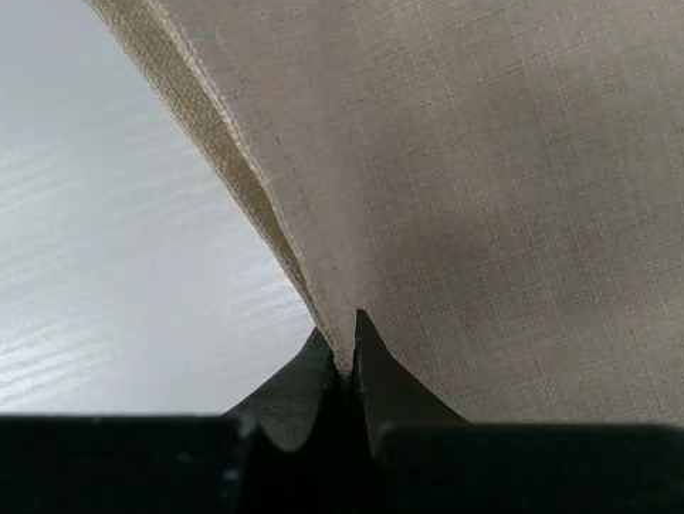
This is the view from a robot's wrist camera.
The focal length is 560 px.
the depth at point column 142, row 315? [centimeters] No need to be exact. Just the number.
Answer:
17
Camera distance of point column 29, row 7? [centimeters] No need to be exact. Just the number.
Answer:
17
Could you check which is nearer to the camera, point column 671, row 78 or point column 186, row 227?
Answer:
point column 671, row 78
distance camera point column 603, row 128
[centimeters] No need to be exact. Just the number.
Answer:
14
